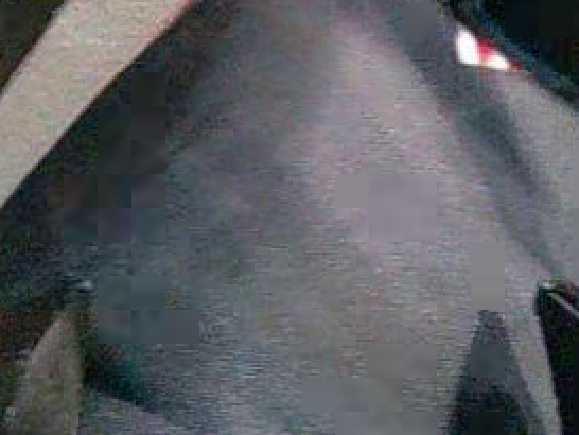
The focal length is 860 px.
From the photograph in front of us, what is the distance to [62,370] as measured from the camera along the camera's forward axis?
9.0 centimetres

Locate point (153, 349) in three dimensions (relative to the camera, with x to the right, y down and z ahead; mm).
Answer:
(-17, 17, 108)

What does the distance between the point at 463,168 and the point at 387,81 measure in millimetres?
19

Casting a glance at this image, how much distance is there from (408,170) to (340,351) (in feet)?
0.111

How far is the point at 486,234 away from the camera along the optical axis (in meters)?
0.135

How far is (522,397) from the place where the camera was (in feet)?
0.357

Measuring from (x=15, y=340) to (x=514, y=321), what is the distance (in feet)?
0.246

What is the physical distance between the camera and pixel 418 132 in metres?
0.140

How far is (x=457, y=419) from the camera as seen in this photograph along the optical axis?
11.8 centimetres

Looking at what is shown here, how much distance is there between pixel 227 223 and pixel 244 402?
0.092 ft

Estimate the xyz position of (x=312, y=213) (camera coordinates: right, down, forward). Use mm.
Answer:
(3, -1, 125)

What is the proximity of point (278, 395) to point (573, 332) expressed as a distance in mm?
36

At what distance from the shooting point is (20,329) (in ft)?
0.282

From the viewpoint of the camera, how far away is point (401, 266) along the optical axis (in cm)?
12.6

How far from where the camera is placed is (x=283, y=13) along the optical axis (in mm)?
154

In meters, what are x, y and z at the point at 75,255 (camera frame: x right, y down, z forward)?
(-0.031, 0.005, 0.123)

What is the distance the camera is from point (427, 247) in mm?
129

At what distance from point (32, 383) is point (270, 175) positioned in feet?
0.186
